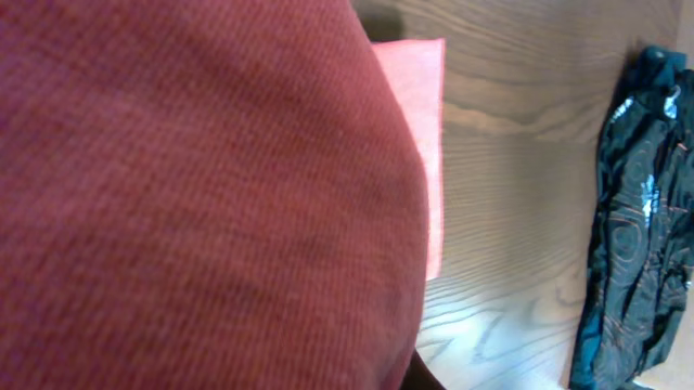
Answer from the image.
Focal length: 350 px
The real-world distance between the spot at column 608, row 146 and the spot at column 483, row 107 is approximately 11.1 in.
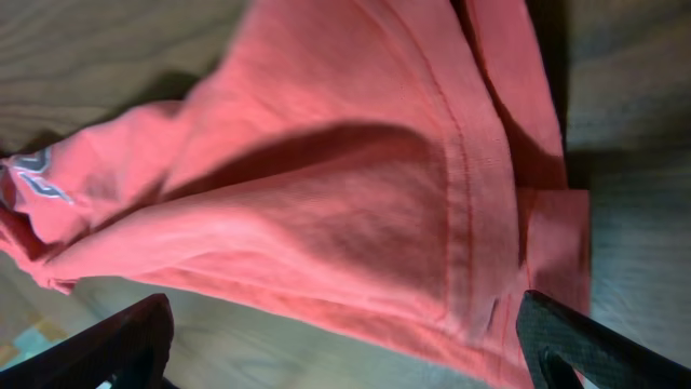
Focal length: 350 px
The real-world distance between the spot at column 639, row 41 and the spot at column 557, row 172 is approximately 1.3 in.
